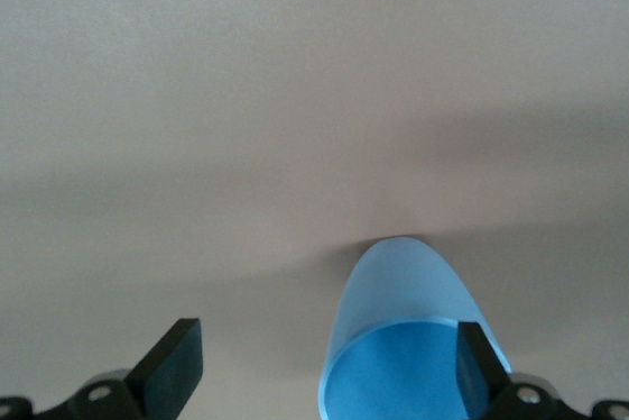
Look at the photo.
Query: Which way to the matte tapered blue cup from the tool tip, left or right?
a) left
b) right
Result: b
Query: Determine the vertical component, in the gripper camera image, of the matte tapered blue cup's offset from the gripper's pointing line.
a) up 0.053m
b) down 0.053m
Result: b
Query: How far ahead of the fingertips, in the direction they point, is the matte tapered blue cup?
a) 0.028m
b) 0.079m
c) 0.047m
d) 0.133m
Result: c
